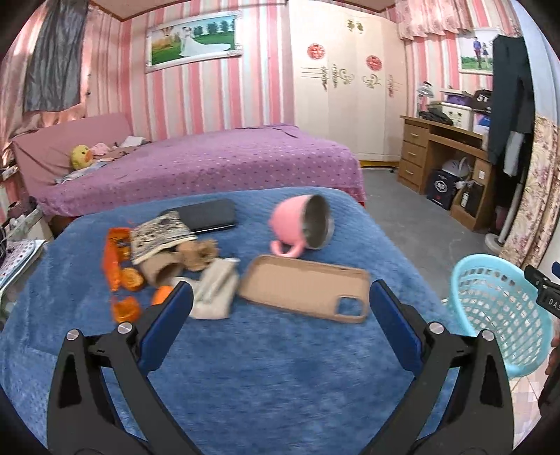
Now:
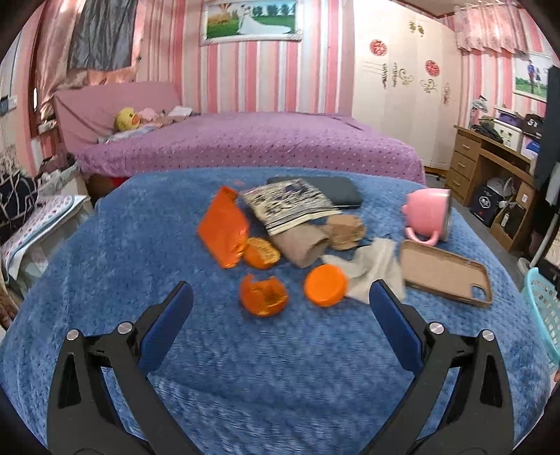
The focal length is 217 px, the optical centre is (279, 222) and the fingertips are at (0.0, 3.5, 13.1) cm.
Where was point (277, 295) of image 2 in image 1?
[129, 309]
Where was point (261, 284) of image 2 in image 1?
[121, 303]
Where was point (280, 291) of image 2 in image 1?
[132, 307]
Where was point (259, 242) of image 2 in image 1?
[130, 271]
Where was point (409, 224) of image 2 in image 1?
[276, 237]
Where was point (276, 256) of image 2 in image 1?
[139, 281]
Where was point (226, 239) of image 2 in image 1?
[112, 271]
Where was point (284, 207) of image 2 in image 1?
[147, 240]
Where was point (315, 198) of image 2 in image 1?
[174, 229]
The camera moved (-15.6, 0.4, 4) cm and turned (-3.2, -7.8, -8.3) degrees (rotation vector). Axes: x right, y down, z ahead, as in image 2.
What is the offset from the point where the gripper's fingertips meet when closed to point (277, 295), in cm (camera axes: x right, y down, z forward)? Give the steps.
Same point in image 1: (129, 309)
Lens distortion: too large to triangulate
Depth ≈ 18.0 cm
Right of the camera ≈ -0.2 cm
Down from the camera ≈ 6.3 cm
Offset = (right, down, depth) - fingertips = (-0.2, 6.3, 18.0) - (0.0, 3.5, 13.1) = (-0.2, 2.8, 4.9) cm
Would the fingertips close on that exact spot? no
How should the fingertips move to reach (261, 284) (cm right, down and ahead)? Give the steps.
Same point in image 1: (121, 303)
Lens distortion: too large to triangulate
Depth ≈ 18.7 cm
Right of the camera ≈ -1.6 cm
Down from the camera ≈ 5.5 cm
Offset = (right, down, depth) - fingertips = (-1.6, 5.5, 18.7) - (0.0, 3.5, 13.1) = (-1.6, 2.0, 5.6) cm
Would the fingertips close on that exact spot? no
